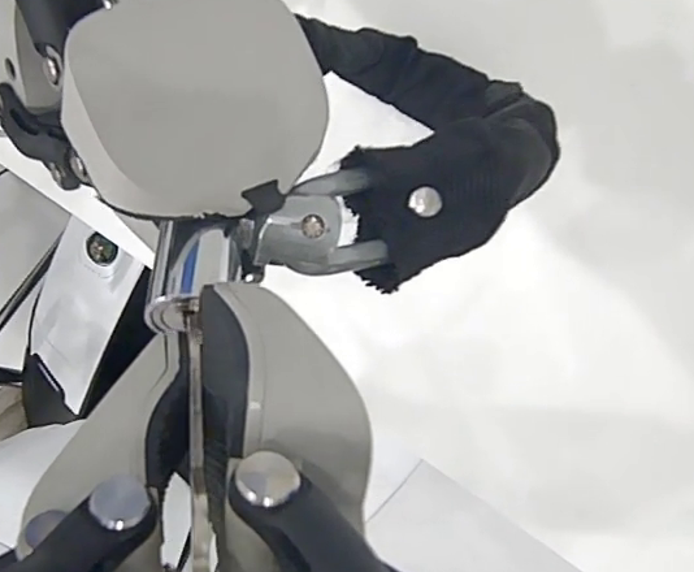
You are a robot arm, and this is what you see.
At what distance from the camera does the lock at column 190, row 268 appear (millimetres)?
I'd say 124 millimetres.
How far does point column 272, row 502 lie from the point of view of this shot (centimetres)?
Point column 272, row 502 sits about 8.0 centimetres away.
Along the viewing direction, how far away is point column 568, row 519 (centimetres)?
About 45.8 centimetres from the camera.
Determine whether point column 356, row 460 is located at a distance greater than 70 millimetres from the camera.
Yes
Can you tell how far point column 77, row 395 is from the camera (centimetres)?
Close to 88.9 centimetres.
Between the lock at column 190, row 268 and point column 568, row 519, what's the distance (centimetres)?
Around 41.8 centimetres.
